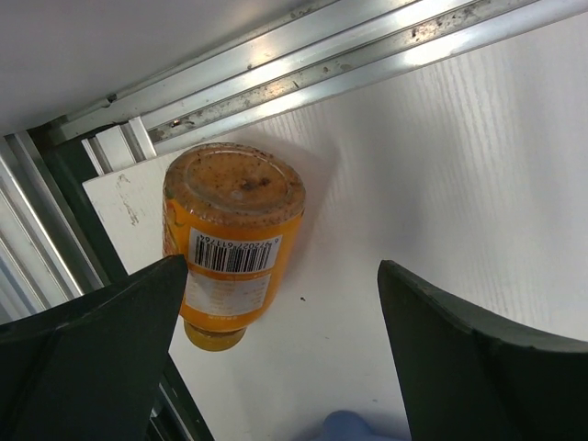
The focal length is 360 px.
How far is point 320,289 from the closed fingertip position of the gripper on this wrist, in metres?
0.082

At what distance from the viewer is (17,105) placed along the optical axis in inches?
8.19

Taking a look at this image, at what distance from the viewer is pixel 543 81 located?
0.516 ft

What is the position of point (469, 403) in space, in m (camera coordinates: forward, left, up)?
(0.075, -0.037, -0.038)

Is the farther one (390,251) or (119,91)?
(119,91)

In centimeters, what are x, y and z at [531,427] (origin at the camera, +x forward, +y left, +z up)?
(6.0, -4.0, -3.4)

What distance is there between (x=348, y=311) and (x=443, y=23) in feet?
0.541

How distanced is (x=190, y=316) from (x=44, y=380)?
0.110 metres

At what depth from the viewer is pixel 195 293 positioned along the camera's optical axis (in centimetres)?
16.3

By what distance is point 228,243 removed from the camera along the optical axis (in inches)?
5.59

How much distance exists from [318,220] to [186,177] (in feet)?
0.276

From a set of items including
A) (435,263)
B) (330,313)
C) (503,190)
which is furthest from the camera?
(330,313)

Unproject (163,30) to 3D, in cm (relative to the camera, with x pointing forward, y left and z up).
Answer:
(17.9, 6.4, 9.7)

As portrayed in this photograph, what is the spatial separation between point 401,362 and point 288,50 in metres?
0.166

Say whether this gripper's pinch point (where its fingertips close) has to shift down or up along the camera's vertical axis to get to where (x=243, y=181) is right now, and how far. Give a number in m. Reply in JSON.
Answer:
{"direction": "up", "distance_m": 0.036}

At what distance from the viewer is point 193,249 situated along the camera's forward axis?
147 mm

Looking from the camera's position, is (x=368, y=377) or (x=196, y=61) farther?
(x=368, y=377)

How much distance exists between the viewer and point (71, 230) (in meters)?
0.277

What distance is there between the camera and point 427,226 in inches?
7.64

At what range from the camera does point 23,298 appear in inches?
11.60

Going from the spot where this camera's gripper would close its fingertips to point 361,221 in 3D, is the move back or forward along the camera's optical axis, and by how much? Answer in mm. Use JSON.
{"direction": "forward", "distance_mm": 53}

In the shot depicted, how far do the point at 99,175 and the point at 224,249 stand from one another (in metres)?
0.163

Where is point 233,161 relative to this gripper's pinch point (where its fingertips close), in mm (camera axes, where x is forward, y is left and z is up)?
(19, 22, 47)

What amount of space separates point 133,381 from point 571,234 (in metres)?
0.203

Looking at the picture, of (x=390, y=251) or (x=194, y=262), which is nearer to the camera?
(x=194, y=262)

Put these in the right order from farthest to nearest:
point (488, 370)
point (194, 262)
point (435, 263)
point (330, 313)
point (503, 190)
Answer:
point (330, 313), point (435, 263), point (503, 190), point (194, 262), point (488, 370)

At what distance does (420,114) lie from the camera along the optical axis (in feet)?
0.573
